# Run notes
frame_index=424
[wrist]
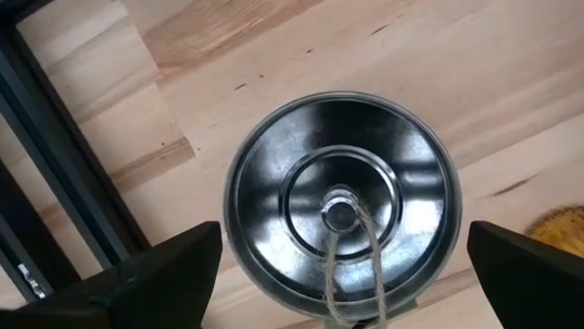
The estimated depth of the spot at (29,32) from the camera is 20 centimeters.
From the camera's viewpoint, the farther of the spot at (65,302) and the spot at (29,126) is the spot at (29,126).
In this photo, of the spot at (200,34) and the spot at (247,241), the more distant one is the spot at (200,34).
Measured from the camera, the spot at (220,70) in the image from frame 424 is 19 centimeters away.
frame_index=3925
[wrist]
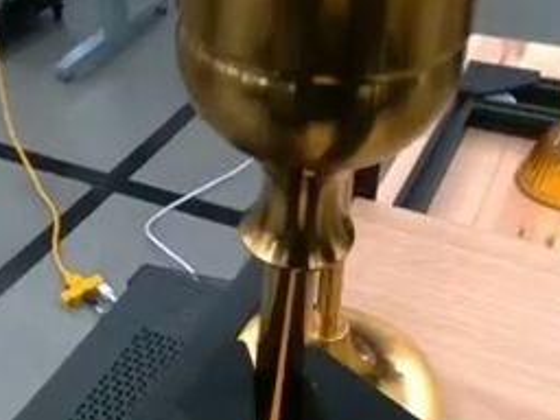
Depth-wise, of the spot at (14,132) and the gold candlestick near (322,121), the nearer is the gold candlestick near (322,121).
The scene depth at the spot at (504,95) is 62 centimeters.
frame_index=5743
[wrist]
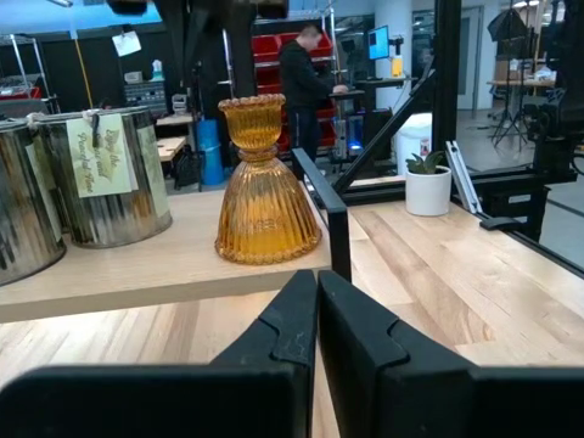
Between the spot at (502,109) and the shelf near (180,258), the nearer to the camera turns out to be the shelf near (180,258).
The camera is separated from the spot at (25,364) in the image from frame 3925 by 148 centimeters.
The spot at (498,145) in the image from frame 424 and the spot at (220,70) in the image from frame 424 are 16 centimeters apart.
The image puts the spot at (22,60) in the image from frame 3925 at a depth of 263 centimeters.
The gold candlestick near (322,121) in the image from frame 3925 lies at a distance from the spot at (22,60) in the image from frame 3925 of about 280 centimeters.
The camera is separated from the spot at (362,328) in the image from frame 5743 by 7 centimeters.
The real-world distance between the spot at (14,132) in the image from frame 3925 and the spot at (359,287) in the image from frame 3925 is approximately 219 centimeters.
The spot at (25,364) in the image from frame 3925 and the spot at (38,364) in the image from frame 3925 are 3 centimeters apart.
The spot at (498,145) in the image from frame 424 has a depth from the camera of 18 centimeters.
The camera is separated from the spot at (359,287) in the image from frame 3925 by 24 centimeters.
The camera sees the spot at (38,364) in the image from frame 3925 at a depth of 148 centimeters.
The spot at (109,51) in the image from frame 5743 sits 322 centimeters from the camera.
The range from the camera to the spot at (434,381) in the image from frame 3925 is 21 centimeters.
